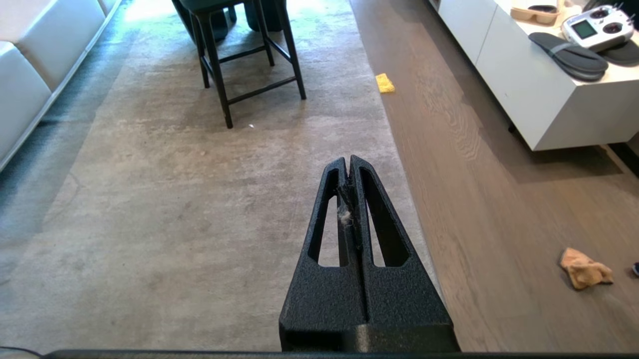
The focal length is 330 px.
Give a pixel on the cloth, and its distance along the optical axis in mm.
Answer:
(584, 268), 962 mm

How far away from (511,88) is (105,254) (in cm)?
168.3

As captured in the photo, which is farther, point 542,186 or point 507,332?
point 542,186

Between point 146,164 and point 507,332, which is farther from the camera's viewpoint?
point 146,164

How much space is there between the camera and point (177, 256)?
3.686 feet

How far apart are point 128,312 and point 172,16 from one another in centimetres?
201.2

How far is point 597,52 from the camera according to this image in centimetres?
106.1

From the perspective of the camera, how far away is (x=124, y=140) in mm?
1487

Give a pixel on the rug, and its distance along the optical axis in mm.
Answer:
[174, 199], 1272 mm

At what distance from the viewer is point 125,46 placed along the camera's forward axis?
2.022 meters

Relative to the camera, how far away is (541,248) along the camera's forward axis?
1086mm

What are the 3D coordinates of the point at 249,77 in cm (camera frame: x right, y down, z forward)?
(-37.9, -59.4, 175.6)

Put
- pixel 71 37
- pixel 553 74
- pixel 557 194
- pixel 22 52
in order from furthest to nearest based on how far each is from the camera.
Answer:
pixel 71 37, pixel 22 52, pixel 557 194, pixel 553 74

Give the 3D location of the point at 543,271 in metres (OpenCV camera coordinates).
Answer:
(0.731, 0.277, 1.036)

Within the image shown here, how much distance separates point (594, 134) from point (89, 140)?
211.7 cm

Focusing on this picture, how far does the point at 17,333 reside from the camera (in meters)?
0.992

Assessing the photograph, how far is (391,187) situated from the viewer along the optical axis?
4.131 ft

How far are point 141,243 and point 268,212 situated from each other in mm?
467

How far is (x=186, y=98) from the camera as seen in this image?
1663 mm
